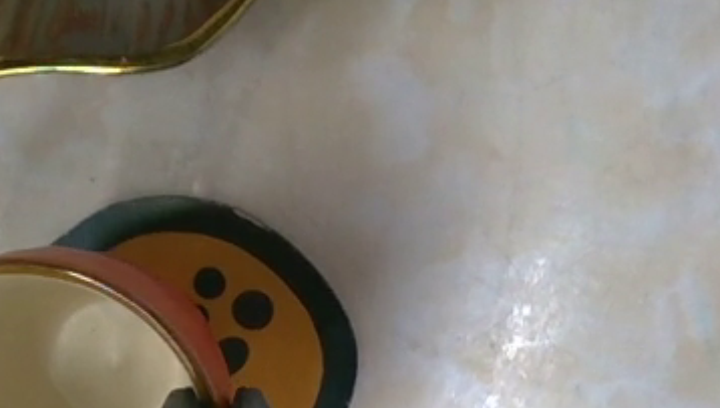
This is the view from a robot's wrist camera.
pixel (95, 322)-to-pixel (465, 87) depth gap:
40 mm
pixel (473, 9) distance to camera:
201 mm
viewer distance to pixel (527, 314):
205 mm
Euclidean distance pixel (473, 9) to pixel (465, 87):
17 mm
